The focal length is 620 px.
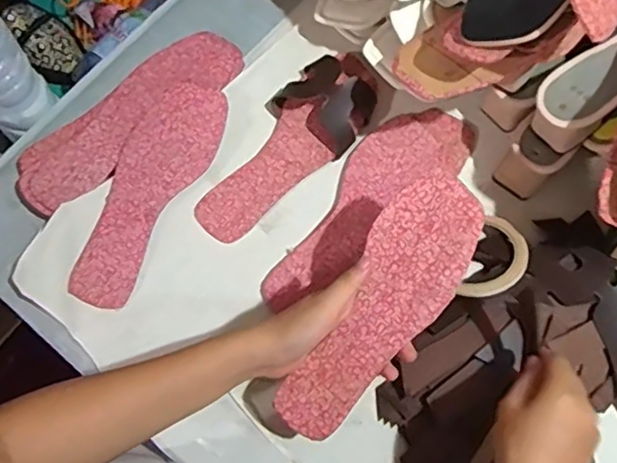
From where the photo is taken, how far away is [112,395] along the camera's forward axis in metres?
0.435

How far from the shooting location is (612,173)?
495 mm

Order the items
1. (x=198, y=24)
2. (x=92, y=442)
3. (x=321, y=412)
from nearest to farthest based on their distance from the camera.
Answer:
(x=92, y=442) → (x=321, y=412) → (x=198, y=24)

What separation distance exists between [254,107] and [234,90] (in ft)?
0.088

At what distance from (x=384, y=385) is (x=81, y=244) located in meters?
0.326

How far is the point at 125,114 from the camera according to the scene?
643 millimetres

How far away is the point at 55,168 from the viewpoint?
62.5cm

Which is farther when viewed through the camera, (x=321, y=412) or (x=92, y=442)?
(x=321, y=412)

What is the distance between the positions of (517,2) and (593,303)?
275mm

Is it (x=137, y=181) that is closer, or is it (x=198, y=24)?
(x=137, y=181)

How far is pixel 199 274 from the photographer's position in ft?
2.005

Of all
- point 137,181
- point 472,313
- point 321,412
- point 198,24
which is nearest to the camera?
point 321,412

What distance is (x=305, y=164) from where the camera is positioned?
643 mm

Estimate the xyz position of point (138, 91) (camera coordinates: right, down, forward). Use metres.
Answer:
(-0.179, -0.147, 0.652)

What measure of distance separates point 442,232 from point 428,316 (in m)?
0.069

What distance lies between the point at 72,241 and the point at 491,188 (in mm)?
429

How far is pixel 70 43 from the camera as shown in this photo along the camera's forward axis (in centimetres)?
84.4

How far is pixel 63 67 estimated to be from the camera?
2.739 feet

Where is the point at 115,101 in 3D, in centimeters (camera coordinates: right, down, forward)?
(-20.3, -13.6, 64.9)

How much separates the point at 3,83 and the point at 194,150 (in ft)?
0.699

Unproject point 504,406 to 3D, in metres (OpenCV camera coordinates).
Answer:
(0.142, 0.127, 0.449)

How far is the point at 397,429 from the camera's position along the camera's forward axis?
1.850 feet

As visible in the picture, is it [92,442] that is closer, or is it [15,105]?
[92,442]
